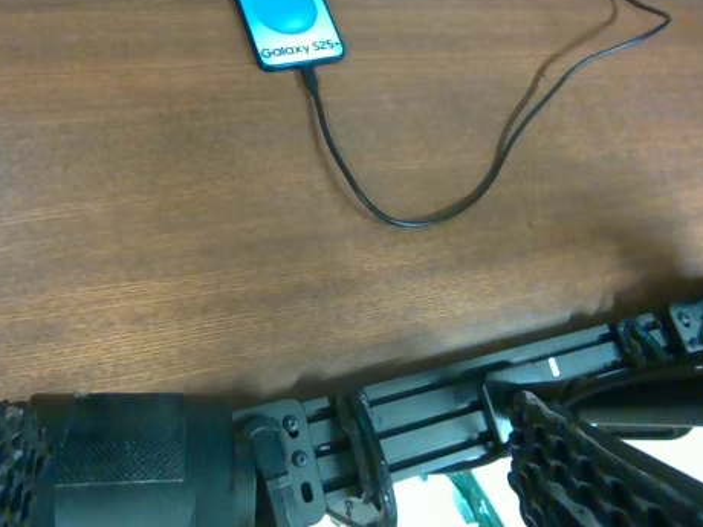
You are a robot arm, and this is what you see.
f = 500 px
What's the distance between the gripper's fingertips and the phone? Answer in centimeters. 37.4 cm
